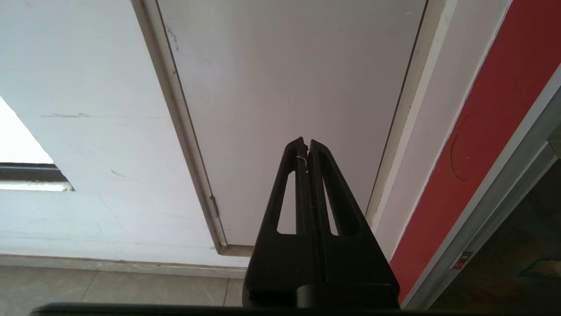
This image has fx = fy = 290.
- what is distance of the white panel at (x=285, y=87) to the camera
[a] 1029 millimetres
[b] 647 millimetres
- b
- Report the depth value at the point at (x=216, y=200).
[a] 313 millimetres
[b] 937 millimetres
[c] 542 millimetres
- b
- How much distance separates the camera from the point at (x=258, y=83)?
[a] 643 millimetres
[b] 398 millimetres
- a
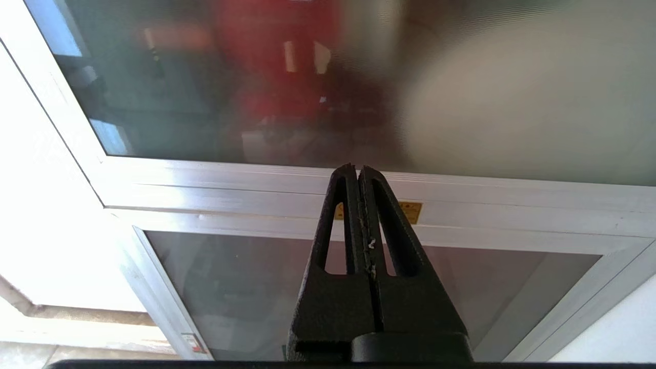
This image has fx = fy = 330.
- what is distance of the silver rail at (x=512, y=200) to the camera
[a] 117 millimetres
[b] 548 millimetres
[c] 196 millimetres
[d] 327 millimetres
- d
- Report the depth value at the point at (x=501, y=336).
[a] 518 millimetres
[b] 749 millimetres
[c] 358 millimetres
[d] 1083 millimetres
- a
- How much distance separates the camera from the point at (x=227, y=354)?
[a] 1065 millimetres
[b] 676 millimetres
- b
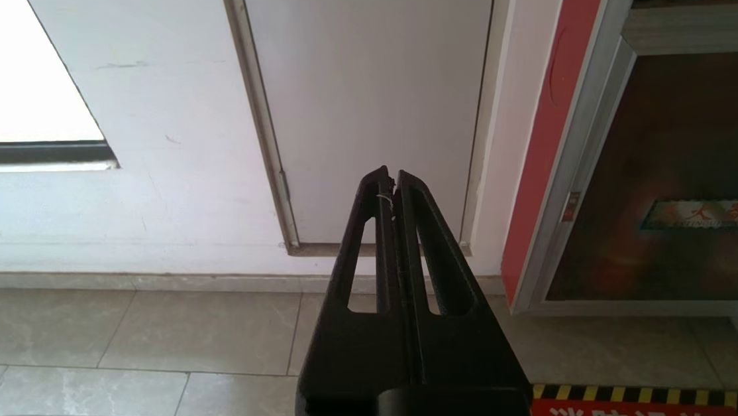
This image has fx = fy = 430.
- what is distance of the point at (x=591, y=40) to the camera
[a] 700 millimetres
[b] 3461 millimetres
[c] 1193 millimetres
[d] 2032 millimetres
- a
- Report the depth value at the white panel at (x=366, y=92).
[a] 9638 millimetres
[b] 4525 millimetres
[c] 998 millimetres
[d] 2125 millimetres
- c
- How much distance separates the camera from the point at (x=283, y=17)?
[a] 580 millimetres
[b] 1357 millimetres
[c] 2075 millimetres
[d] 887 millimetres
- d
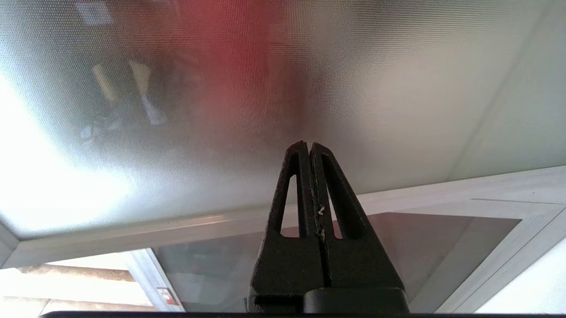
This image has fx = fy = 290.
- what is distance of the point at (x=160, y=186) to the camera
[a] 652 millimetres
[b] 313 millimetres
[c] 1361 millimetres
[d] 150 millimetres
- b
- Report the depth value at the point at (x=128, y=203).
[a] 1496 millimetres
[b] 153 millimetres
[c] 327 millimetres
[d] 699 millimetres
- c
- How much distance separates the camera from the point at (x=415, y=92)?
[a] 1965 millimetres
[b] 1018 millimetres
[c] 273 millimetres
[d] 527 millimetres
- c
